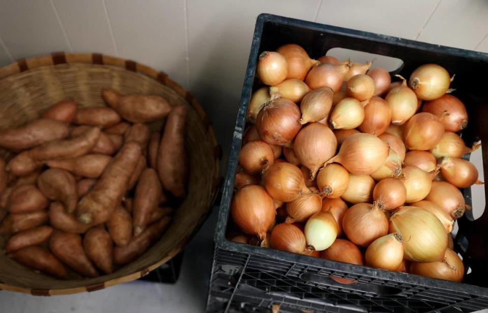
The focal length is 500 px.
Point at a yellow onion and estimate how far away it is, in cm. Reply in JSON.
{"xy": [362, 153], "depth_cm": 58.6}
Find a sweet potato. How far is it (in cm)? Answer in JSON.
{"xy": [53, 151], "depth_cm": 85.5}
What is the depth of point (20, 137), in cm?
84.9
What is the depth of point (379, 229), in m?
0.583
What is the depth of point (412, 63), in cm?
69.1
